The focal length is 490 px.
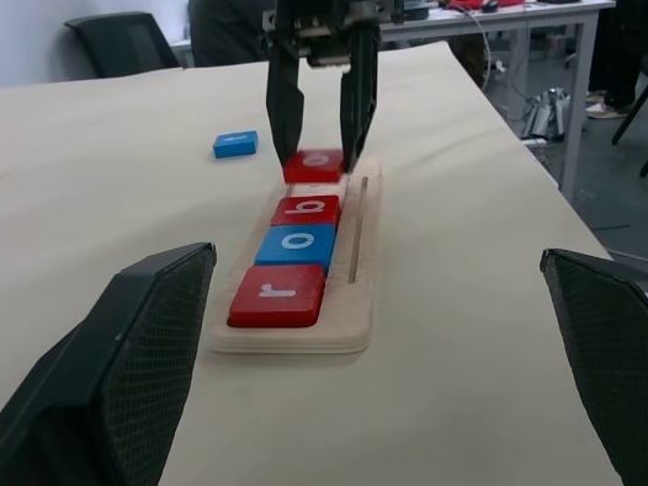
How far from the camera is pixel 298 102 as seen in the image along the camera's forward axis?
0.863 feet

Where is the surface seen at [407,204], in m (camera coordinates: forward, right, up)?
(0.250, 0.043, 0.020)

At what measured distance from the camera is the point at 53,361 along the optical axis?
0.06 m

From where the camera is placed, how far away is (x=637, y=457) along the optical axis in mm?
70

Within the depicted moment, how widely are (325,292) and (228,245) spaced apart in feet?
0.24

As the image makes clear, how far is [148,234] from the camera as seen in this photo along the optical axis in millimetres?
260

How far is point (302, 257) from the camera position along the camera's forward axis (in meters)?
0.20

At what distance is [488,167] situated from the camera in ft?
0.94

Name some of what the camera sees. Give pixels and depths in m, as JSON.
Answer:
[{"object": "loose blue block", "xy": [237, 144], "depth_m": 0.357}]

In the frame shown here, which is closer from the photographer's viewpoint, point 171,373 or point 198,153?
point 171,373

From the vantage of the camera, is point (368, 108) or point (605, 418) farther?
point (368, 108)

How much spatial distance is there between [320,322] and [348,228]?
0.07 metres

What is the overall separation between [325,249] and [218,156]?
7.59 inches

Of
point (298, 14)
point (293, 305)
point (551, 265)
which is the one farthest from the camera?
point (298, 14)

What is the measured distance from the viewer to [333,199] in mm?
236

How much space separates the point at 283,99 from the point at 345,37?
0.145ft

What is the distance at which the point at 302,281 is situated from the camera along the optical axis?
0.18 m

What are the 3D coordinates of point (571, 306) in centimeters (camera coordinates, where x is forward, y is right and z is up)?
(8.9, 4.6, -1.2)
